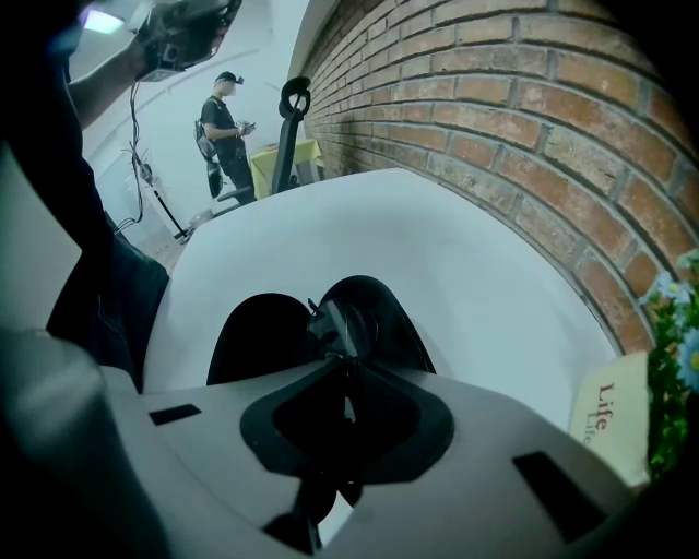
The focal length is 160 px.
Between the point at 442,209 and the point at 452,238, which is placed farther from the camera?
the point at 442,209

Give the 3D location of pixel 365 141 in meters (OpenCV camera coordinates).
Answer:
(0.057, -0.576, 0.568)

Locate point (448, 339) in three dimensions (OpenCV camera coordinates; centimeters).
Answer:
(9.0, 5.5, 13.5)

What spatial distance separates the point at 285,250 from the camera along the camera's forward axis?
0.229m

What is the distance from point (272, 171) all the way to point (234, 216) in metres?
1.299

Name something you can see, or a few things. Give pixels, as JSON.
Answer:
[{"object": "glasses", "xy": [341, 325]}, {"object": "open case", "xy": [257, 334]}, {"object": "small card", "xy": [606, 420]}]

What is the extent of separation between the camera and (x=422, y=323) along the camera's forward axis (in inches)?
5.82

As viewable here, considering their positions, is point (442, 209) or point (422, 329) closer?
point (422, 329)

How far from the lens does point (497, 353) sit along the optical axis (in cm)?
11.8

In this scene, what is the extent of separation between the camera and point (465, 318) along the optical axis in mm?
144

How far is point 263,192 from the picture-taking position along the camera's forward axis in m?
1.264

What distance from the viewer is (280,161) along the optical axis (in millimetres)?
565

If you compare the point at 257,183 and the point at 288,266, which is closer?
the point at 288,266

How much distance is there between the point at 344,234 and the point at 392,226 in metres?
0.075

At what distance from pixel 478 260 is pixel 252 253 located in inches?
12.83

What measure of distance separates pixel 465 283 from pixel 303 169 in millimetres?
1769

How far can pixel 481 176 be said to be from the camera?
0.765 ft

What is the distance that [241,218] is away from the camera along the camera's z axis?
312 mm
